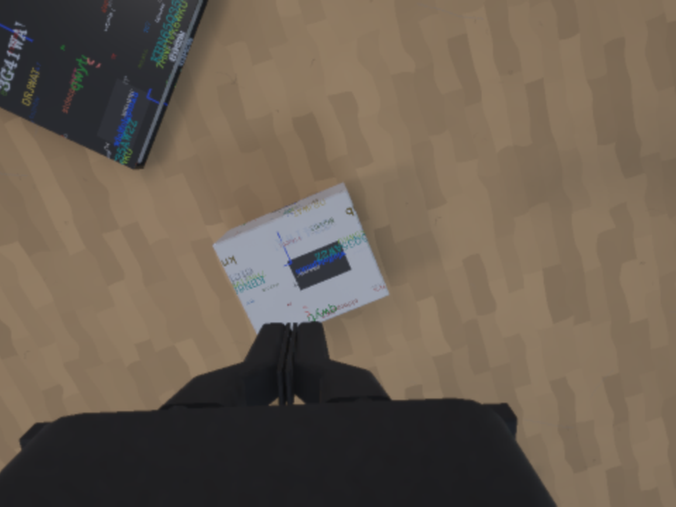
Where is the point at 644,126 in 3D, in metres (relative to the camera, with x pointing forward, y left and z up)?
(0.230, -0.160, 0.067)

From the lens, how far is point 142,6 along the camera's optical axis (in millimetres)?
199

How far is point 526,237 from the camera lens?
0.796 feet

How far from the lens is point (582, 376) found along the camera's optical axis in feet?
0.868

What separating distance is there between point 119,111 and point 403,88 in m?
0.137

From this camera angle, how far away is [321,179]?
0.762 ft

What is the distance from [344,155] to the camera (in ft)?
0.753

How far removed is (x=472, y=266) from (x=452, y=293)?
0.019 meters

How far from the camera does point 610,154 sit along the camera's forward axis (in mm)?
233

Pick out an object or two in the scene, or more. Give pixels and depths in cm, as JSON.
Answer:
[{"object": "box", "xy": [302, 261], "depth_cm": 20.4}]

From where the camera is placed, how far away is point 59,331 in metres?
0.249

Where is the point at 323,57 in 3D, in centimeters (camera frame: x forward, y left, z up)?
(21.8, 0.7, 9.6)

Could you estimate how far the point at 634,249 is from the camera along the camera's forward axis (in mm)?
246
